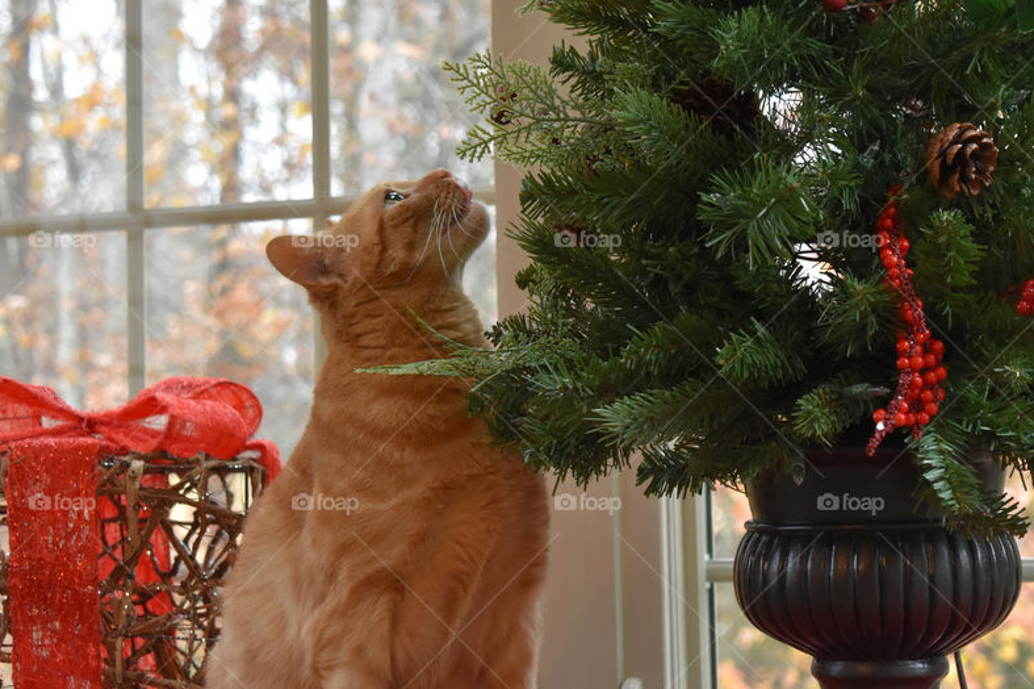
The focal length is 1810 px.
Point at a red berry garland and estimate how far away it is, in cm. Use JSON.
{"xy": [908, 342], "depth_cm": 97.3}
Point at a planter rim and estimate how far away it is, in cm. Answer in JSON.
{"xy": [854, 489], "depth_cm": 102.5}
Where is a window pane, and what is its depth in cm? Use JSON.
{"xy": [226, 37], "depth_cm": 156.5}
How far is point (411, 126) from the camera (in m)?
1.53
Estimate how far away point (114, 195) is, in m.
1.58
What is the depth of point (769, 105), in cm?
106.2
